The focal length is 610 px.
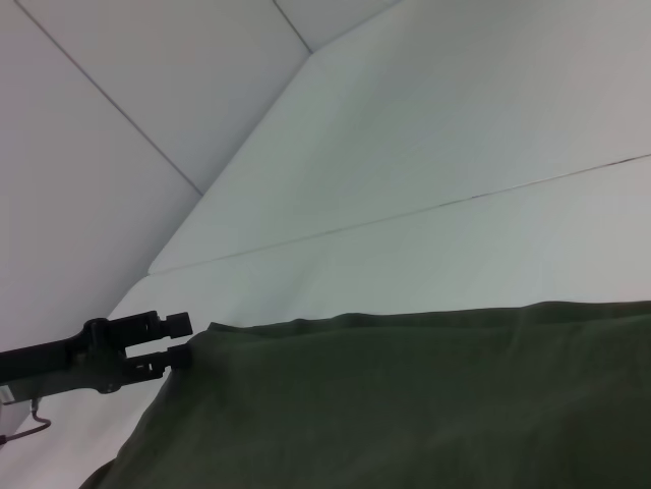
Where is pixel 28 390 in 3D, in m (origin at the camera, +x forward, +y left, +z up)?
(0.507, 0.247, -0.117)

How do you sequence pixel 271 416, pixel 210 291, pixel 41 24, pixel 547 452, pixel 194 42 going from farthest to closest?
1. pixel 194 42
2. pixel 41 24
3. pixel 210 291
4. pixel 271 416
5. pixel 547 452

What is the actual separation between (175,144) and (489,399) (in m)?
0.85

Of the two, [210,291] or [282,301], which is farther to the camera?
[210,291]

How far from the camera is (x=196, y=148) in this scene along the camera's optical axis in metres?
1.09

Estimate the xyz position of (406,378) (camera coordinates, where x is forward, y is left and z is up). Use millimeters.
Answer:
(382, -46, -82)

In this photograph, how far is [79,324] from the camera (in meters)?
0.94

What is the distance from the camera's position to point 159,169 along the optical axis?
1.04 meters

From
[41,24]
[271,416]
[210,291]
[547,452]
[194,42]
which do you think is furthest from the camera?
[194,42]

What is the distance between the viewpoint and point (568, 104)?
1.663 ft

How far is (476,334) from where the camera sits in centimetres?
37.4

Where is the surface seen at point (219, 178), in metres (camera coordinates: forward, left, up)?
(1.064, 0.194, 0.117)

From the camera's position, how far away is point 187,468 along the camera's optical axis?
0.46 meters

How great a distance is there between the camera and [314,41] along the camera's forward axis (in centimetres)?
124.6

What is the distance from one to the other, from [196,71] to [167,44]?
0.215 ft

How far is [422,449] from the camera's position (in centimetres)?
33.6

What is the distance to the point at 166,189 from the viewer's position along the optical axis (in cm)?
104.3

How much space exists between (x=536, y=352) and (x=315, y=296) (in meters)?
0.24

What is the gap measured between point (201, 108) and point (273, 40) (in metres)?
0.23

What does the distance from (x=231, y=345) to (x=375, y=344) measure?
0.18 metres

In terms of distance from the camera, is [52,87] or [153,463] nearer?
[153,463]

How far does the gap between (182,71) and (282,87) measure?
21.6 cm

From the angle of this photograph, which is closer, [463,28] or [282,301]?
[282,301]
